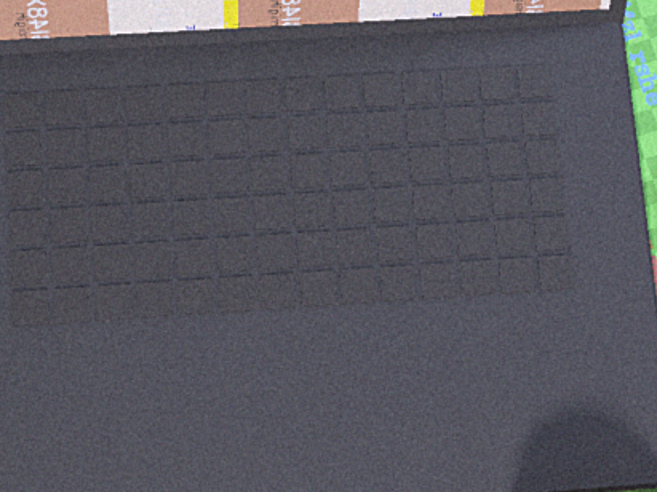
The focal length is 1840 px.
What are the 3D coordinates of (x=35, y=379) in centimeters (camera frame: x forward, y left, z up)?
(84.7, 13.4, -6.1)

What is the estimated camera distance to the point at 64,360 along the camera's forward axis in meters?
0.85

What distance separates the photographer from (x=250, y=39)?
886 millimetres

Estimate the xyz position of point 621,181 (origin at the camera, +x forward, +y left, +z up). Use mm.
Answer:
(887, -142, 31)

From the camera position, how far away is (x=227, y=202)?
0.87 meters

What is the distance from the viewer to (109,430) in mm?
845

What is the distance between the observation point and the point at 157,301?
33.75 inches

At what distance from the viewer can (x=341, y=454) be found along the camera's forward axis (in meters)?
0.85

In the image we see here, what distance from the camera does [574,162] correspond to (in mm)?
887

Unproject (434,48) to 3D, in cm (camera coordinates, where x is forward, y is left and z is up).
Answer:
(89.3, -5.1, 9.6)

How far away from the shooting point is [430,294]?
0.87 meters

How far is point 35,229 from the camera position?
86.0cm
